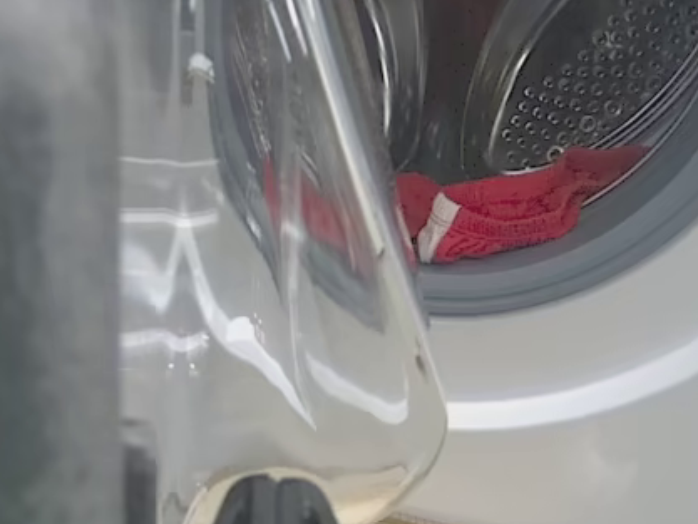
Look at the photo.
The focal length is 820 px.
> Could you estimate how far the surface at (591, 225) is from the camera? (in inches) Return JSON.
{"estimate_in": 18.6}
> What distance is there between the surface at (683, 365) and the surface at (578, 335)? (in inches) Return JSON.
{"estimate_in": 2.3}
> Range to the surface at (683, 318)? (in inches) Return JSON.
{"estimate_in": 18.8}
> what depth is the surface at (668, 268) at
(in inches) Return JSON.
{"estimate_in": 18.5}
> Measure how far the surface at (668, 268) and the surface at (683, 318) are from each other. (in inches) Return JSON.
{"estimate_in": 1.2}
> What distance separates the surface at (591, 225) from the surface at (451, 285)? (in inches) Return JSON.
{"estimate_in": 3.3}
